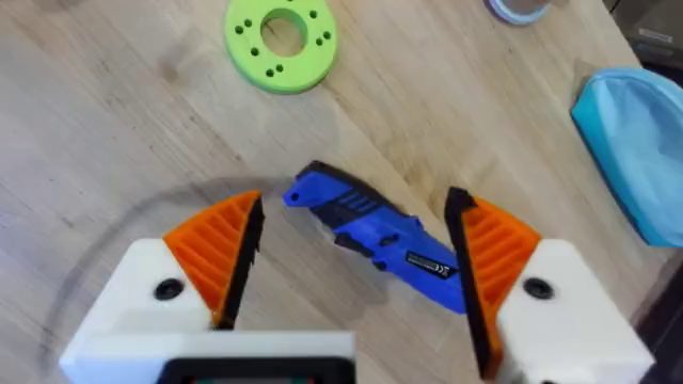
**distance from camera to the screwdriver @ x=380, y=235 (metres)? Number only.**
0.282

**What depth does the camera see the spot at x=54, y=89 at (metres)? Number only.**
0.273

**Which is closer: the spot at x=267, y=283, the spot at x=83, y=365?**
spot at x=83, y=365

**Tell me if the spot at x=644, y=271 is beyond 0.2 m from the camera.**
yes

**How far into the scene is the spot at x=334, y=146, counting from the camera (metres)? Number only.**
0.340

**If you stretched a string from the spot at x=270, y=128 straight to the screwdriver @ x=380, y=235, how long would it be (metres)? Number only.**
0.127

